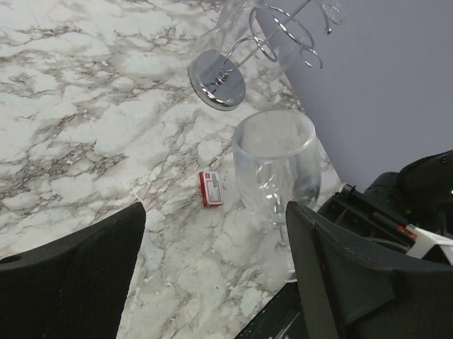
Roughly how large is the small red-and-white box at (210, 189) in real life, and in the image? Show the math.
Physical size: about 6.9 cm
Edge pixels: (208, 171), (213, 205)
Size in the image = sqrt((213 - 208)^2 + (205 - 171)^2) = 34 px
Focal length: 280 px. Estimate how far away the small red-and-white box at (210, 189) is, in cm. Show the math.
Distance = focal length * physical size / size in the image = 280 * 6.9 / 34 = 56.8 cm
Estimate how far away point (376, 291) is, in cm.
6.1
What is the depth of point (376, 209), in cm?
32.4
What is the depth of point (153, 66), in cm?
56.9
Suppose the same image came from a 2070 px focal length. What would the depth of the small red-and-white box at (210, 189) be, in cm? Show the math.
Distance = focal length * physical size / size in the image = 2070 * 6.9 / 34 = 420.1 cm
